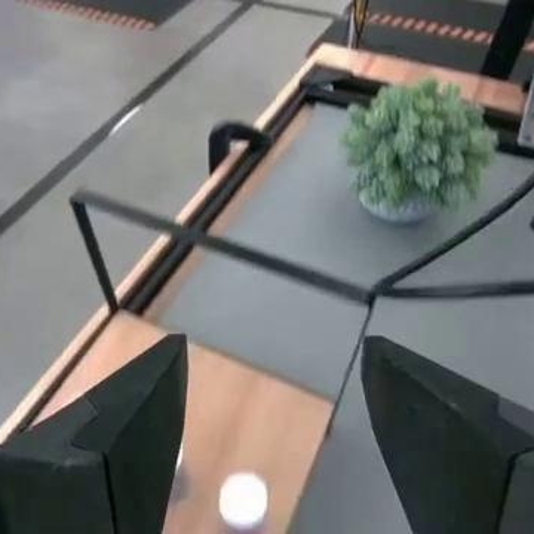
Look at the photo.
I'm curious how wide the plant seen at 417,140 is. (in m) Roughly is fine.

0.14 meters

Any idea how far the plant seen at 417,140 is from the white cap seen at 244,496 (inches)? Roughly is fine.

13 inches

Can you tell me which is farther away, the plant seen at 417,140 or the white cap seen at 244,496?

the plant

